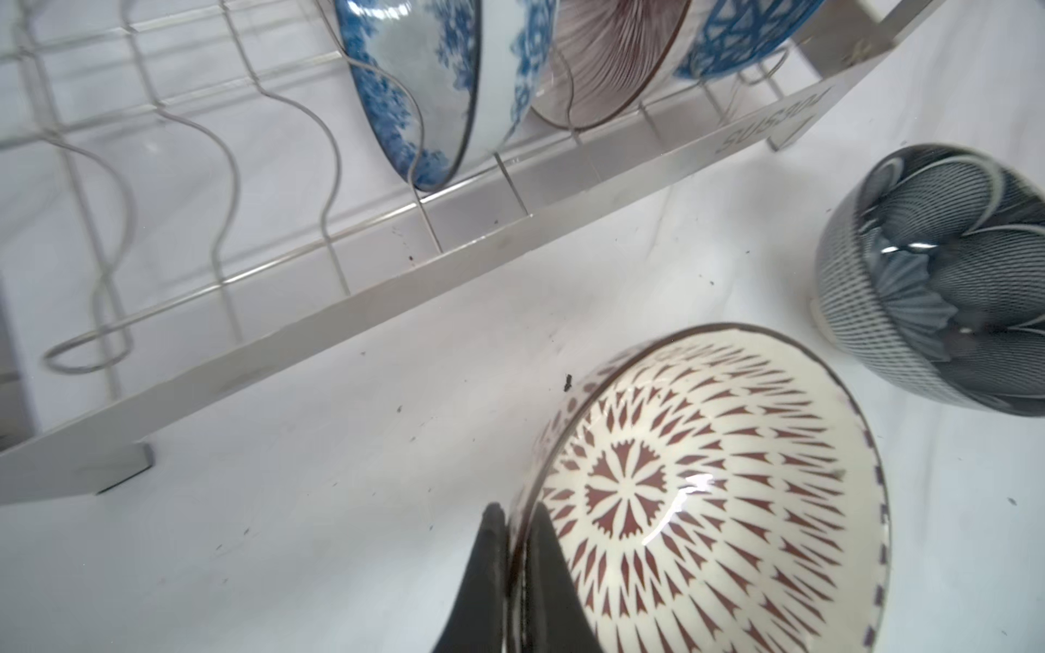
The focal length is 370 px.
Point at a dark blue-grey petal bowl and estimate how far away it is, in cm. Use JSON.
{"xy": [932, 284], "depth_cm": 19.5}
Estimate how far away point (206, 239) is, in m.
0.17
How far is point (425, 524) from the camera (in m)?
0.15
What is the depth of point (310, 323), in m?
0.11
